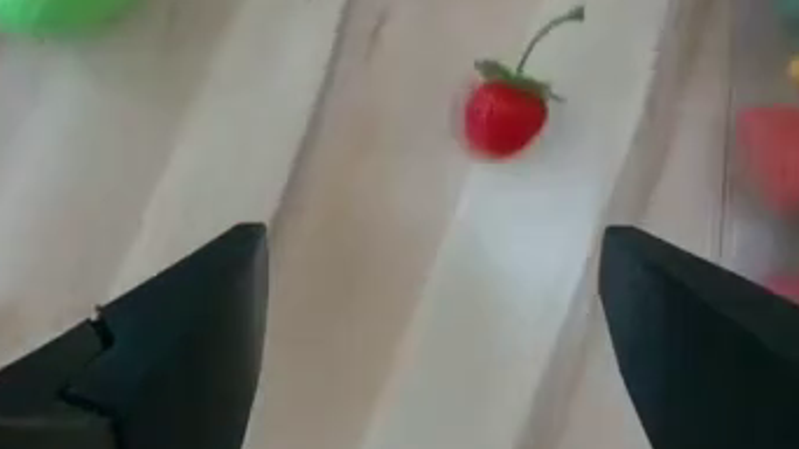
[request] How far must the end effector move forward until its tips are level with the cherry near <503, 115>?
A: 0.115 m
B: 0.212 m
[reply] A: 0.115 m
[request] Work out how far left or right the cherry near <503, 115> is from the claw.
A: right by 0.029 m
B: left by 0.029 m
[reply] A: right by 0.029 m
